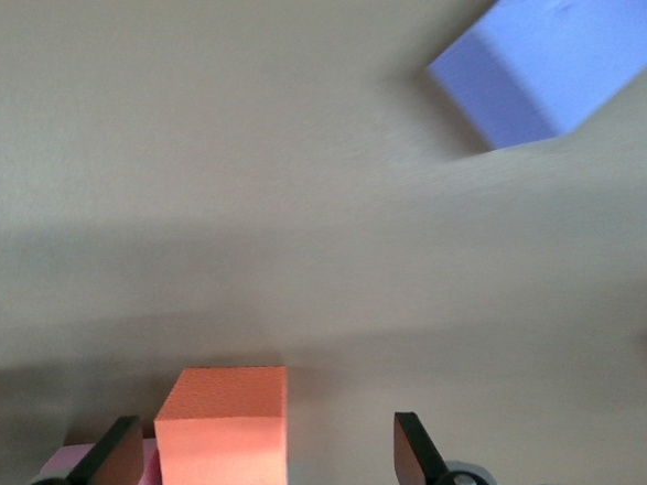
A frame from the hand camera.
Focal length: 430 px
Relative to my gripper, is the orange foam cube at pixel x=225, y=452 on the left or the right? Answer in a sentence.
With the gripper as reference, the orange foam cube at pixel x=225, y=452 sits to the left.
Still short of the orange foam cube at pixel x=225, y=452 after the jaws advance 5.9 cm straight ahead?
no
